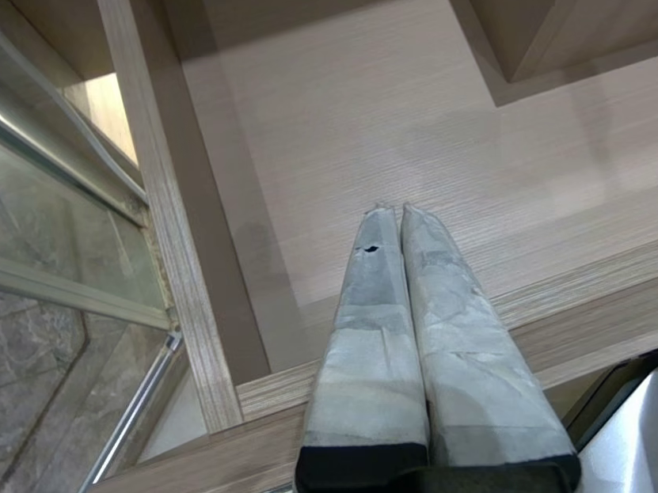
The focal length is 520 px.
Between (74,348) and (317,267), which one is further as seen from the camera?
(74,348)

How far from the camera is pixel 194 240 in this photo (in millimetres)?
258

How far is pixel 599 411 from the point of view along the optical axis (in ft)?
1.173

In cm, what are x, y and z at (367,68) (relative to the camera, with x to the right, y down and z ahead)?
(3.1, -14.4, 41.7)

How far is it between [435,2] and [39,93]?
1.073 ft

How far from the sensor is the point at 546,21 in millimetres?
334

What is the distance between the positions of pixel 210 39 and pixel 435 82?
18.9 cm

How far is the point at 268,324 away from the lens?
365mm

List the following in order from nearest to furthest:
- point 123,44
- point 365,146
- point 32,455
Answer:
1. point 123,44
2. point 365,146
3. point 32,455

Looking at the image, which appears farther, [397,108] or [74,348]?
[74,348]

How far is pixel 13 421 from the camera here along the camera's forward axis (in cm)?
57.5

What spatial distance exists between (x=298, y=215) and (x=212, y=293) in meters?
0.142

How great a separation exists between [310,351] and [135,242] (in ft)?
1.043

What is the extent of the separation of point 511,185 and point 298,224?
0.164 metres

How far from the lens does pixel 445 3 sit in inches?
16.88

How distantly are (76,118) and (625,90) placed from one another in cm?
46.0

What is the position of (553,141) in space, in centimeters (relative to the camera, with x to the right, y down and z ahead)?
(17.5, -8.2, 39.5)

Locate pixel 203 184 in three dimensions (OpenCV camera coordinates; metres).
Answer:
(-0.082, -0.040, 0.338)

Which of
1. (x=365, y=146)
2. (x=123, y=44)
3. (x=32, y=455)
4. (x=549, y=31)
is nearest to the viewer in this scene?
(x=123, y=44)

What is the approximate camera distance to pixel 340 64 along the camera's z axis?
1.375ft

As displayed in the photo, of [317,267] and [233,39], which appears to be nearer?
[317,267]

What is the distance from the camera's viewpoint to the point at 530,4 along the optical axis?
0.340 m

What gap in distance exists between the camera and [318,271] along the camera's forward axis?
0.374 metres
